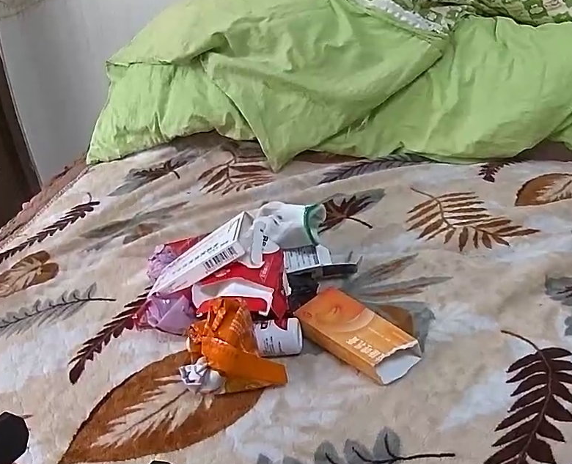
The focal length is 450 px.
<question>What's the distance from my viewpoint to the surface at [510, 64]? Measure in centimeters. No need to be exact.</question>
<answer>65</answer>
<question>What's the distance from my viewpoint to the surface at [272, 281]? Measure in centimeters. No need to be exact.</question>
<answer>38</answer>
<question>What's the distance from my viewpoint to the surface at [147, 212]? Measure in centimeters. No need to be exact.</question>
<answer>66</answer>
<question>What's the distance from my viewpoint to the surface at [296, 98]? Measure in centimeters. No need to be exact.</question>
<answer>69</answer>
